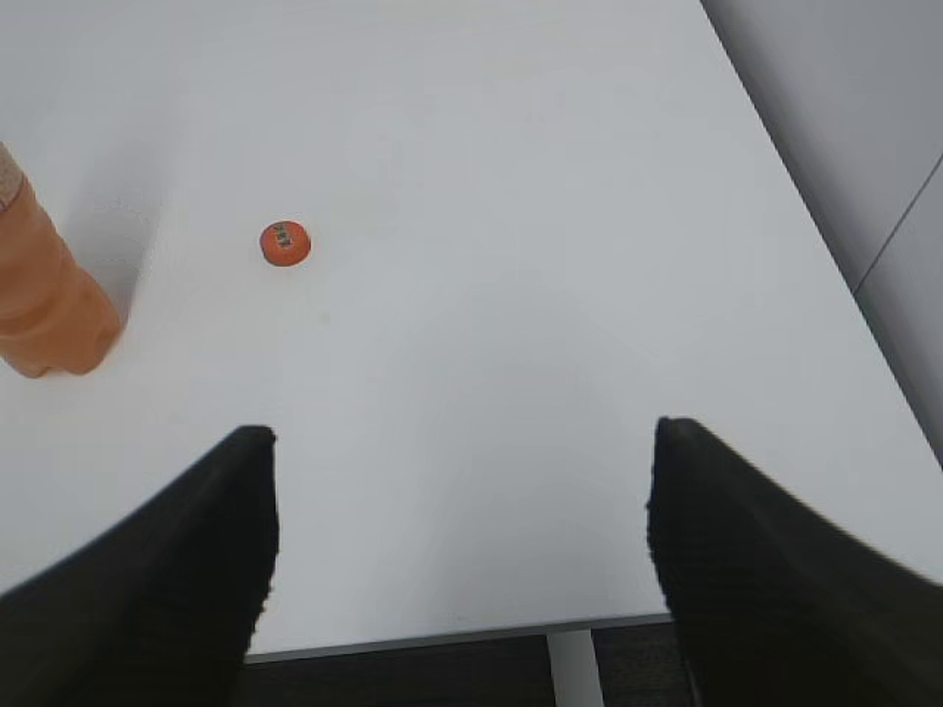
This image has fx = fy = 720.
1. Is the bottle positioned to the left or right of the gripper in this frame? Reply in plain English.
Left, as far as I can tell.
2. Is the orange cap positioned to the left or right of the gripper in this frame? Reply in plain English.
Left, as far as I can tell.
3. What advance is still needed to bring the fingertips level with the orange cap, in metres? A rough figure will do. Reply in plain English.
Around 0.34 m forward.
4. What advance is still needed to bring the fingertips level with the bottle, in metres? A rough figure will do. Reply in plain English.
That'd be 0.26 m.
